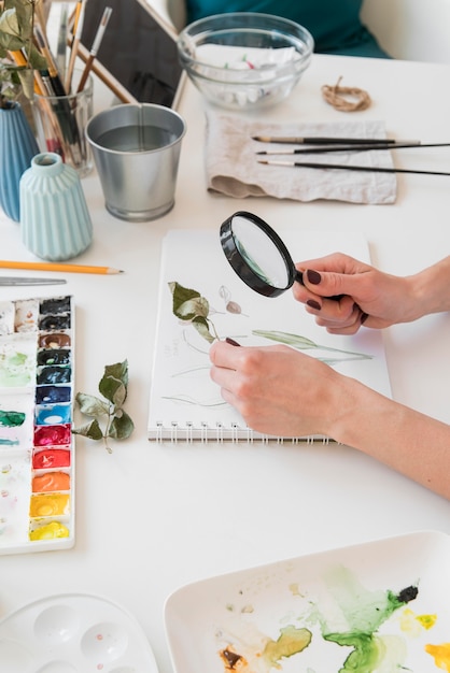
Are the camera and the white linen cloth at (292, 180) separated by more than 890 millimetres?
yes
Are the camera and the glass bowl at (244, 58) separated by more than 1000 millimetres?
yes
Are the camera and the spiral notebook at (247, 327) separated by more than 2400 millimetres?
no
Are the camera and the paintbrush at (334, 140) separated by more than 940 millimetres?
yes
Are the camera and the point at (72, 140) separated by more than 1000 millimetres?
yes
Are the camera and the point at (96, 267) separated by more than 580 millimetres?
yes
